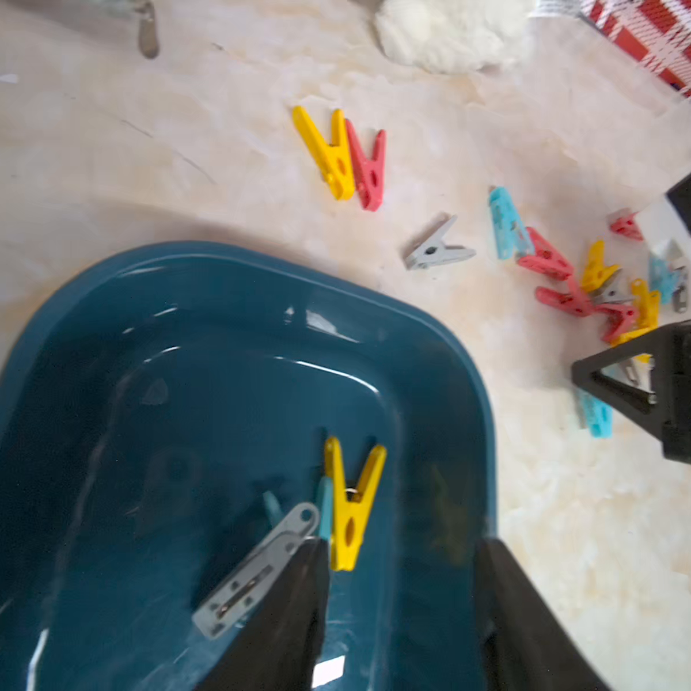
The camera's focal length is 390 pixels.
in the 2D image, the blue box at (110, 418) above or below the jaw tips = above
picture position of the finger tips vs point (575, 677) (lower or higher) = higher
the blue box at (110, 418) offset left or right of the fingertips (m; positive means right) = -0.114
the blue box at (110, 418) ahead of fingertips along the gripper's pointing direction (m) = 0.062
